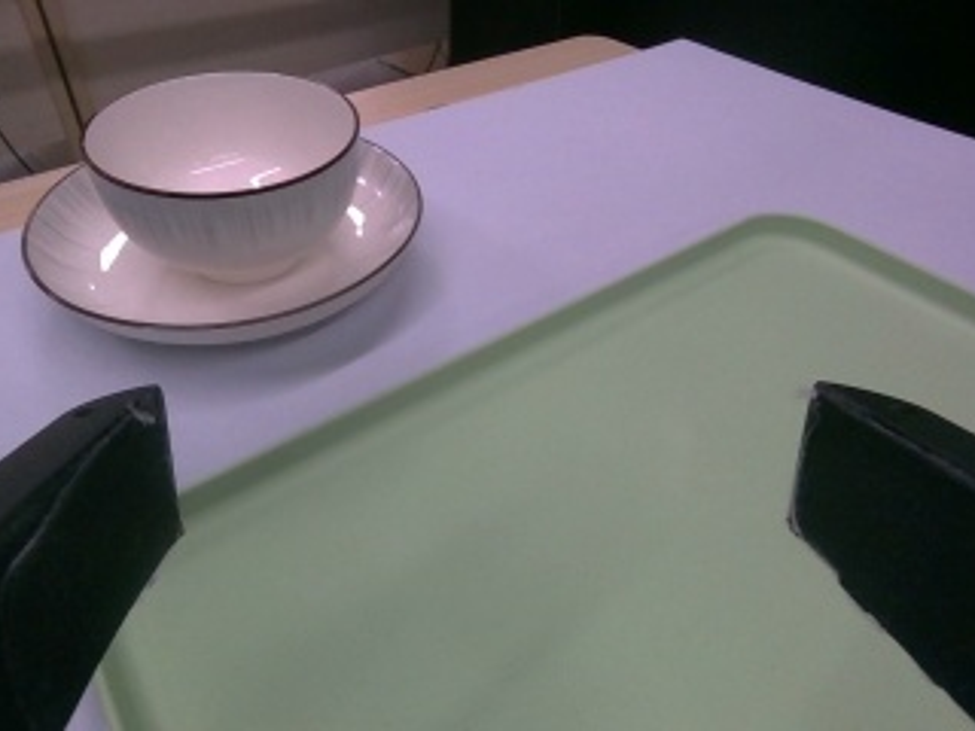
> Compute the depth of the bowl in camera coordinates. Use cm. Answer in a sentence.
The bowl sits about 32.6 cm away.
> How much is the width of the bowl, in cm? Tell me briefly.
Around 9.9 cm across.
